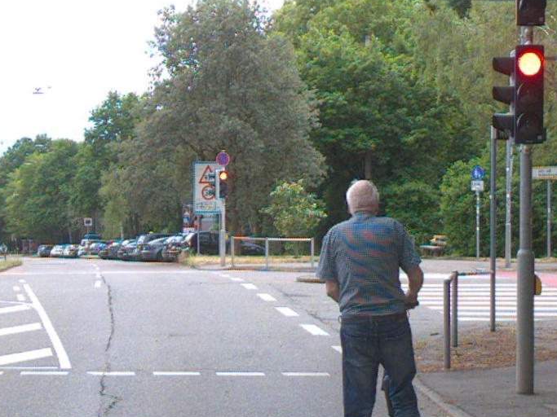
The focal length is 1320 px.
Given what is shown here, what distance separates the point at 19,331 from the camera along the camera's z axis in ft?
62.7

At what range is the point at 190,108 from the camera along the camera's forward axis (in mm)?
52143

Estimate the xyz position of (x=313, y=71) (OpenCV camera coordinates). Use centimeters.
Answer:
(164, -611, 6176)

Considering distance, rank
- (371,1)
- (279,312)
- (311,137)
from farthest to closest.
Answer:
(371,1)
(311,137)
(279,312)

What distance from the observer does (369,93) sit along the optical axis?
205 feet

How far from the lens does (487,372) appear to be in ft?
46.3

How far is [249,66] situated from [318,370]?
126 feet

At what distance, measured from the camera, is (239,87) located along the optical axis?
51.1 metres

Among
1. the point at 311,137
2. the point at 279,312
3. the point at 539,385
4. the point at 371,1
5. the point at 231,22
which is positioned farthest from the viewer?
the point at 371,1

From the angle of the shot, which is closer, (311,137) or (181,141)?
(181,141)

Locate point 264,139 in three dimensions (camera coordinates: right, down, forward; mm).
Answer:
(-556, -2585, 51935)

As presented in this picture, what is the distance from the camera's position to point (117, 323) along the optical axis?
20.5 meters

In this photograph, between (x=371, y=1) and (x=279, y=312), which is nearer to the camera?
(x=279, y=312)

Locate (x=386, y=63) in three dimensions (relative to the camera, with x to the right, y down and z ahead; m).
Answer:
(5.05, -6.48, 61.74)

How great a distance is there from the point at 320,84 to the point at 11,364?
47405 mm

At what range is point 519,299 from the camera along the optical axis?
26.2 meters

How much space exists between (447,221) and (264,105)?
858cm

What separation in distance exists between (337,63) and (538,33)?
44.1 ft

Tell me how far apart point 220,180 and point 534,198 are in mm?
14553

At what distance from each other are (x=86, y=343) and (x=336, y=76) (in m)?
45.1

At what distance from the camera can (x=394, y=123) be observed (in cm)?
6124

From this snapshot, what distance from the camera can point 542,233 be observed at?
145 ft
